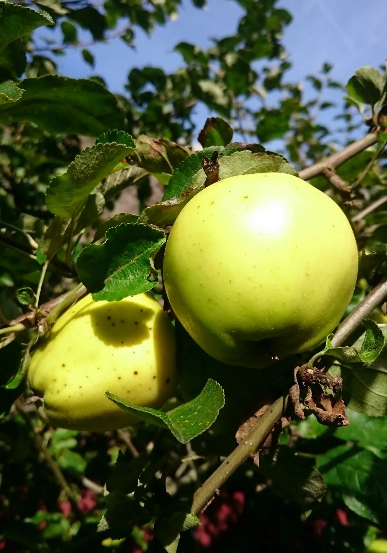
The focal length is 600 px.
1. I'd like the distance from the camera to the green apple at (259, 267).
22.7 centimetres
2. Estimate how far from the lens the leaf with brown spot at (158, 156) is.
31.2 centimetres
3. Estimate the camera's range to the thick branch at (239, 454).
24.2 centimetres
